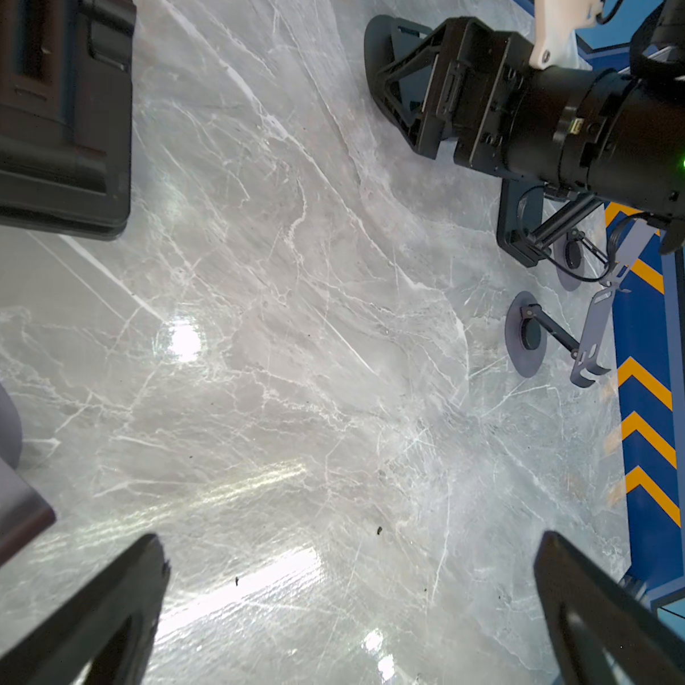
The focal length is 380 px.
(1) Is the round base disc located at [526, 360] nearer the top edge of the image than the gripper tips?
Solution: Yes.
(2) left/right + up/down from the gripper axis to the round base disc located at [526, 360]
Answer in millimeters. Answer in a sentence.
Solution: To center the round base disc located at [526, 360] on the tool axis, the gripper moves 185 mm right and 117 mm down.
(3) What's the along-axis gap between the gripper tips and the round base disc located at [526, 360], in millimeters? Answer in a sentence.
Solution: For the fingertips to be even with the round base disc located at [526, 360], the arm must advance 290 mm.
